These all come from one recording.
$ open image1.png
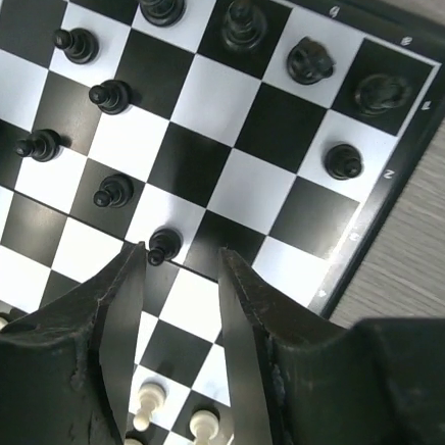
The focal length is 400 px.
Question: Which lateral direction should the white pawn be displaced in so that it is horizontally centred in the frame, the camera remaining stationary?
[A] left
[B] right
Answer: [B] right

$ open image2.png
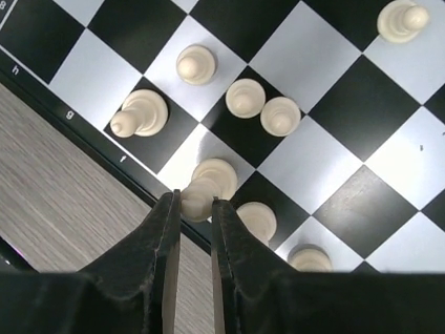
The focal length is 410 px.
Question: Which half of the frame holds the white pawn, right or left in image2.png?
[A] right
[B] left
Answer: [B] left

